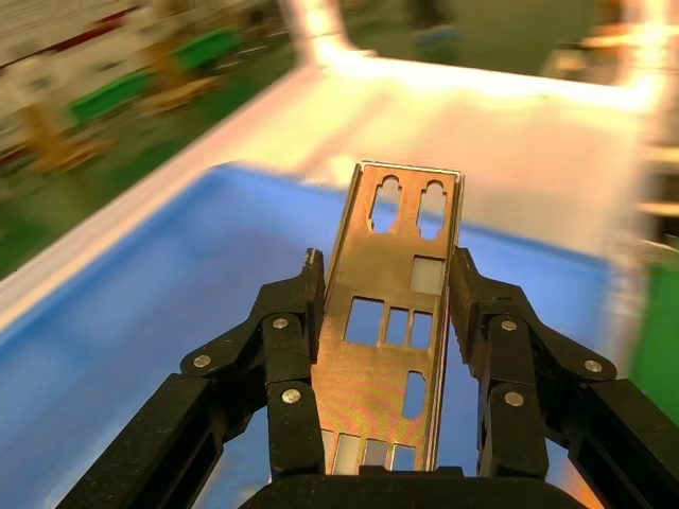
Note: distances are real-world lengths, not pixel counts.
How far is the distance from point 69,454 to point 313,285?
1.103ft

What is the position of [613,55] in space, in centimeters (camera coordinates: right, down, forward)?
(83.8, -60.8, 135.9)

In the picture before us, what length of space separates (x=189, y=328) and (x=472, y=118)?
43.9cm

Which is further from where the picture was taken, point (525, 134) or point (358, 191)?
point (525, 134)

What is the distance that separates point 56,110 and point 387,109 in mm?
3490

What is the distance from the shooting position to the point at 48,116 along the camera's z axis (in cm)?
331.9

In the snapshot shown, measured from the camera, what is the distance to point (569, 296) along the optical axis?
0.294m

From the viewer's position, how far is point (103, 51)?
373.5cm

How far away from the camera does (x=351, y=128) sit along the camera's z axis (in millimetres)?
622

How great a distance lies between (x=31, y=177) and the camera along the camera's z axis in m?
3.158

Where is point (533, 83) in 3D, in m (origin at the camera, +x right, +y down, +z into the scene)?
(0.264, -0.233, 0.614)

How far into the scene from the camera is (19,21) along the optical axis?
3.290m

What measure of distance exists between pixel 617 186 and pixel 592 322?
23.9 centimetres

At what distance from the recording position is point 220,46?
4.238 meters

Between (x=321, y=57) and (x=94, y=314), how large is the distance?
1.769 feet

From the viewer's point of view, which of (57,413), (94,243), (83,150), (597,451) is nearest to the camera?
(597,451)

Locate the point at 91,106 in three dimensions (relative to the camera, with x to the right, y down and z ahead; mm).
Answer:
(-1802, -1081, 3471)

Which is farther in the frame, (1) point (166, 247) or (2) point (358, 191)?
(1) point (166, 247)

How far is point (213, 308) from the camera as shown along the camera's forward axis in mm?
443

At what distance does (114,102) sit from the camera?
140.32 inches

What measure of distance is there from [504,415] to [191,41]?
4.766 metres

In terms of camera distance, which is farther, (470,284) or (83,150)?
(83,150)

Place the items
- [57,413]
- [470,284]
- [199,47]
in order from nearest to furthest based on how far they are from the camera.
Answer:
[470,284], [57,413], [199,47]
